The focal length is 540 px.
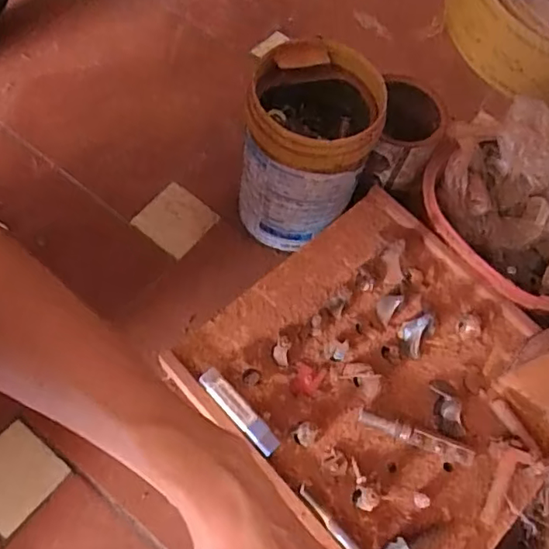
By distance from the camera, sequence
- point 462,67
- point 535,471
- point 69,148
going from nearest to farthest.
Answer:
point 535,471, point 69,148, point 462,67

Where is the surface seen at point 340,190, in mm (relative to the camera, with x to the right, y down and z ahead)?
(66, -84, 542)

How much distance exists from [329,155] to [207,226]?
0.686 ft

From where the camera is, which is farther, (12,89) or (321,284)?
(12,89)

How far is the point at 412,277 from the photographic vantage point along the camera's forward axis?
56.5 cm

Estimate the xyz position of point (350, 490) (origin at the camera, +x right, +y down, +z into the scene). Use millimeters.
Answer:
(66, 186, 469)

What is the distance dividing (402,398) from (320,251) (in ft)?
0.578

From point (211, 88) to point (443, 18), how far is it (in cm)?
40.1

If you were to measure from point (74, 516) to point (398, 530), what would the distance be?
0.933 feet

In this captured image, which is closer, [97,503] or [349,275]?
[97,503]

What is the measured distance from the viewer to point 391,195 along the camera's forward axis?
61.1cm

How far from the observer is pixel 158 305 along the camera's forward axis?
58.3 cm

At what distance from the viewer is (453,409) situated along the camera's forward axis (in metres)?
0.498

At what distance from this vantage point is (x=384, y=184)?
1.994ft

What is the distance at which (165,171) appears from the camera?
65.6 cm

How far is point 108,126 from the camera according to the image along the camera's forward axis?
693mm

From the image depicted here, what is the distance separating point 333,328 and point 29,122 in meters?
0.459

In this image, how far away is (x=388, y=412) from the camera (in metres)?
0.505

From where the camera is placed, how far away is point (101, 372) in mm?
292

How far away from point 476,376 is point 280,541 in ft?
1.025

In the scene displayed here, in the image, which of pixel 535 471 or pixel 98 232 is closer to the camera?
pixel 535 471

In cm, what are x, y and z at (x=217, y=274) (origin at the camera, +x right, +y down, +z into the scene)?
(-6.3, 0.0, 60.3)

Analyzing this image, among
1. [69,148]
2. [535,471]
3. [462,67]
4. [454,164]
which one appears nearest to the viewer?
[535,471]
